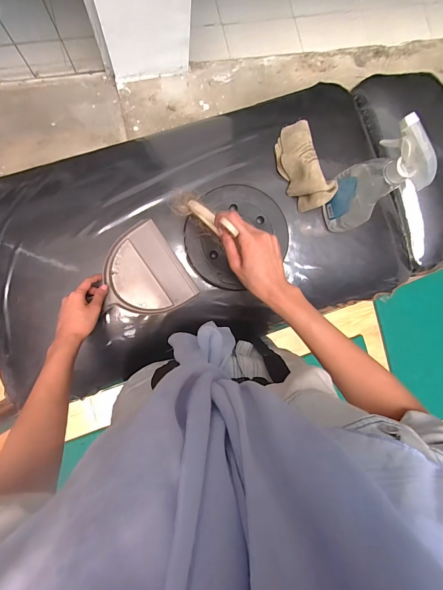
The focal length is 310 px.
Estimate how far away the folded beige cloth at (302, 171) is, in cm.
56.2
